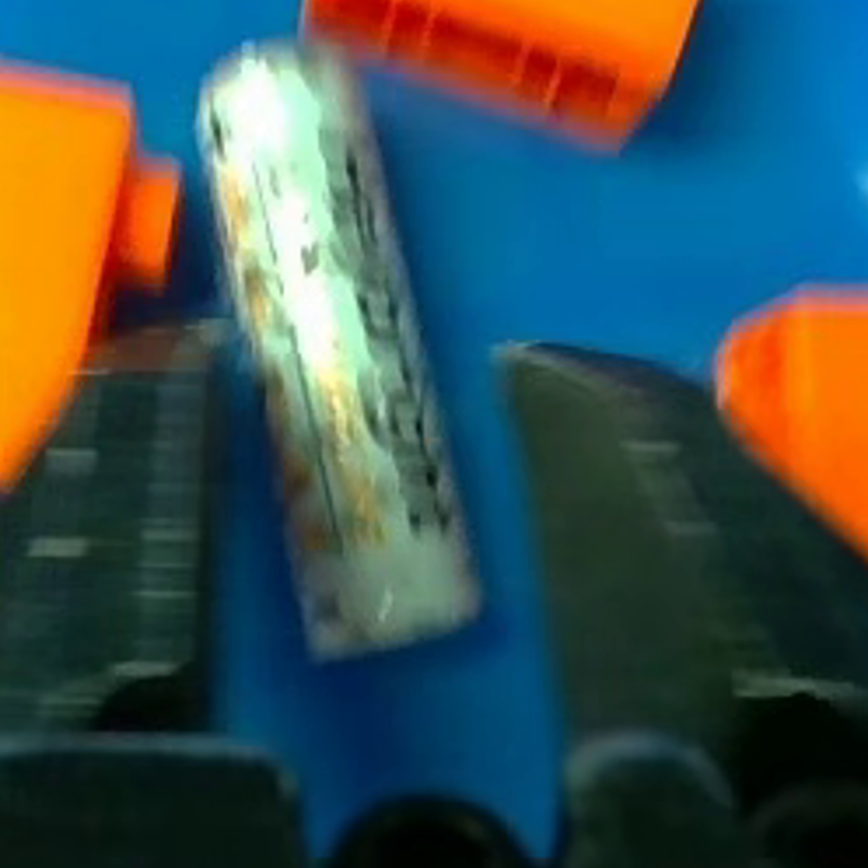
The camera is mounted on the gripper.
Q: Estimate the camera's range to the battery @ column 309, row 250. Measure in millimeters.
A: 105
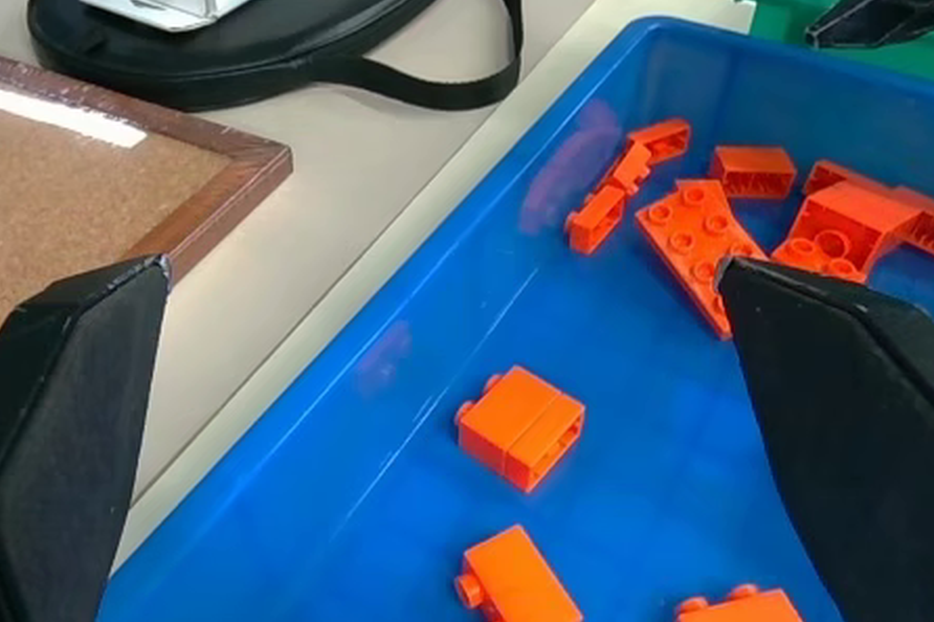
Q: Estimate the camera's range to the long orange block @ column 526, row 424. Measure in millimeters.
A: 245
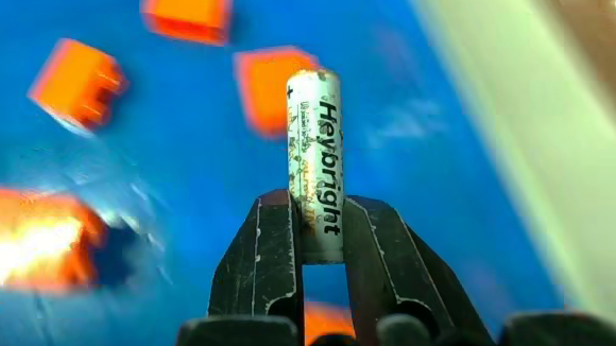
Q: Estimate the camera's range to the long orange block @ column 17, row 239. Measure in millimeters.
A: 135
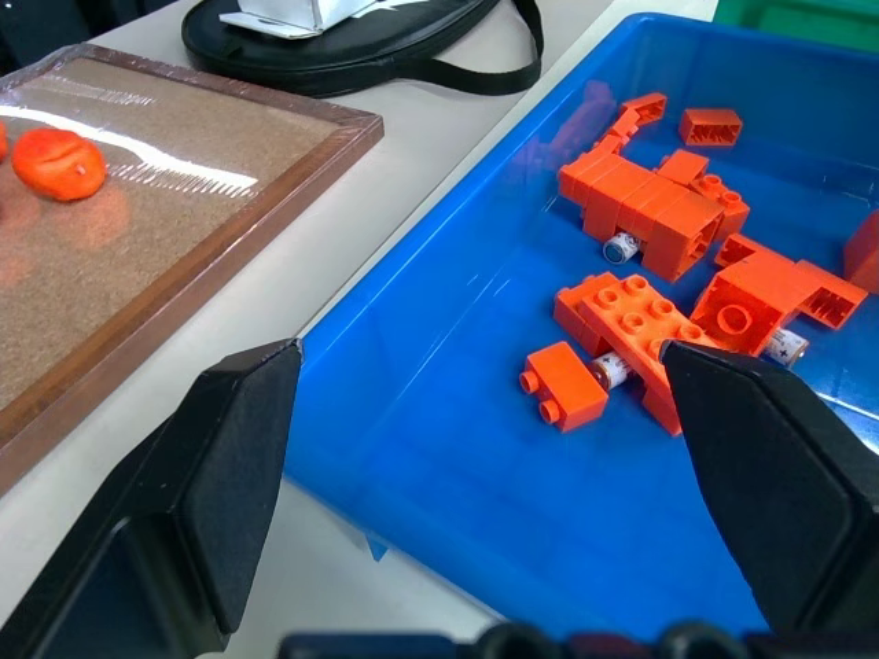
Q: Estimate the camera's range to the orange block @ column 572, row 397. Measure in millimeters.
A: 195
